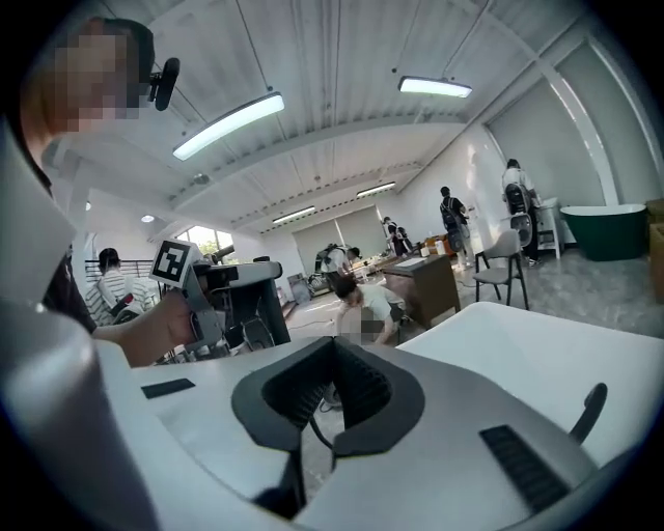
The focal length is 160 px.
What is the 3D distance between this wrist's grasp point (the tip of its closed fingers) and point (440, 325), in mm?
910

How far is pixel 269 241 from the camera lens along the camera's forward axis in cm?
512.6

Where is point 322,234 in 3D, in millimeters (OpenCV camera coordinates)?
(-338, -886, 5177)

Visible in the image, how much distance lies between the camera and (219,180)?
190.4 centimetres

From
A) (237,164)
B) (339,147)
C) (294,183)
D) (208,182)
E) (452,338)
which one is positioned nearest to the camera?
(452,338)

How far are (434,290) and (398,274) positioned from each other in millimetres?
422

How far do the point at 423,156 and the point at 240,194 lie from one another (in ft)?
15.754

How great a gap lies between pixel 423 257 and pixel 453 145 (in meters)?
3.468

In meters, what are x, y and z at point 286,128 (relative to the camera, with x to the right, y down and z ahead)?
(-0.620, -1.825, 1.715)

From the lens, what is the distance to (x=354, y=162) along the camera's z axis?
3164mm

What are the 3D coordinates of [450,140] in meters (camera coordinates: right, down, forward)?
(2.754, -2.811, 2.566)

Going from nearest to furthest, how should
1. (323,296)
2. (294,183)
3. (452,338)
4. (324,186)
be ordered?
(452,338)
(294,183)
(324,186)
(323,296)

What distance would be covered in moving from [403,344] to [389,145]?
3.694 metres

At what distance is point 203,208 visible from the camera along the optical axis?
267.4cm

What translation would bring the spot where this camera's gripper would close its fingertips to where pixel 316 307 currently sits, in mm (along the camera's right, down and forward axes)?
(-406, 1196, 4004)

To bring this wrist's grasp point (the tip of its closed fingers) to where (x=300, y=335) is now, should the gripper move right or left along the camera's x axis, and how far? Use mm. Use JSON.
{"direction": "left", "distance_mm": 579}

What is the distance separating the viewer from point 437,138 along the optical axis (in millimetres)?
2730

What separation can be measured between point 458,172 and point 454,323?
163.64 inches

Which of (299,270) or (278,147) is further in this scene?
(299,270)

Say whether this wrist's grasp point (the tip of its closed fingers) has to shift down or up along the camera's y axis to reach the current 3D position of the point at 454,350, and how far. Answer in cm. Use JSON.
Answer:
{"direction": "down", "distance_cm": 42.9}

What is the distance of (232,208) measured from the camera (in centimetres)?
324.3

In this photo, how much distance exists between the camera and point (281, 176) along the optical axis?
9.354ft

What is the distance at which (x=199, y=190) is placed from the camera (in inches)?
74.23

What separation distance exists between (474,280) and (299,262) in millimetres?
4664

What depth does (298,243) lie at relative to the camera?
203.88 inches

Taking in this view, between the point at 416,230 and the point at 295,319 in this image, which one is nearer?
the point at 295,319

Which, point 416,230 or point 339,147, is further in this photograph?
point 416,230
